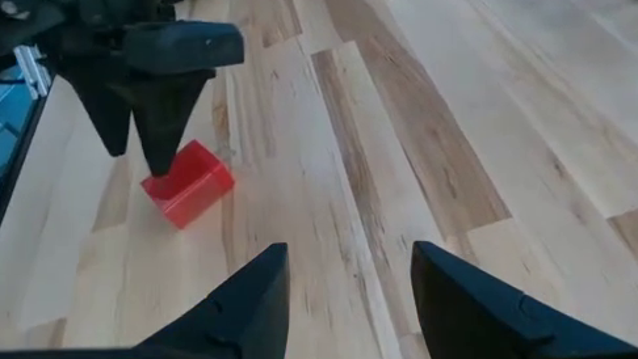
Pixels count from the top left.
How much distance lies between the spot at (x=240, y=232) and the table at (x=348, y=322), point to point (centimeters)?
Best guess: 10.5 cm.
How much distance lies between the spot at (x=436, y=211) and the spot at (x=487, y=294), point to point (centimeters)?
Best guess: 20.1 cm.
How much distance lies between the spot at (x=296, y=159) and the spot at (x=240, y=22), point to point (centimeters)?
Best guess: 23.7 cm.
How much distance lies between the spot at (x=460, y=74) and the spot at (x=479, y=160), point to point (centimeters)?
Best guess: 9.1 cm.
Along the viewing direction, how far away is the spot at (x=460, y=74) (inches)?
13.4 in.
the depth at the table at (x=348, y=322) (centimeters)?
24.1 cm from the camera.
